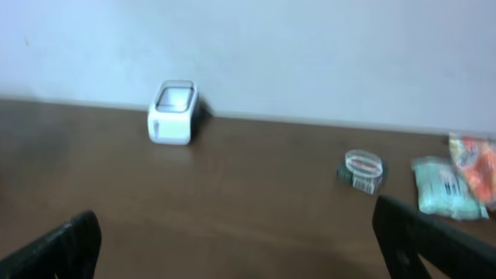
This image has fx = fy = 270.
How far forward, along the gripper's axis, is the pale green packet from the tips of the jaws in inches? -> About 8.6 inches
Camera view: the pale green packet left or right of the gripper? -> Right
